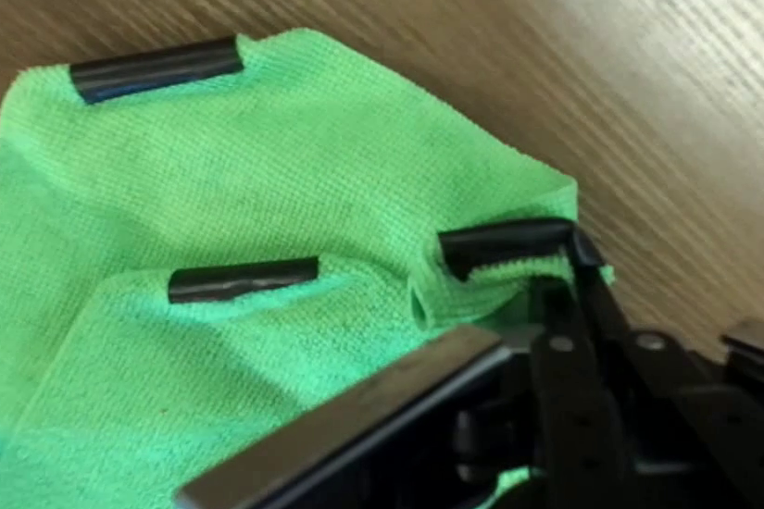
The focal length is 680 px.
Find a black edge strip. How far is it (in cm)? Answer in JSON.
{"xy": [132, 73], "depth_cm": 18.9}
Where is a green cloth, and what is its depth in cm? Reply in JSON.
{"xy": [71, 392], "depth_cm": 20.0}
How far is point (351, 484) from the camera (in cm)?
9.3
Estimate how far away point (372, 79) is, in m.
0.194
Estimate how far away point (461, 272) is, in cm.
18.1
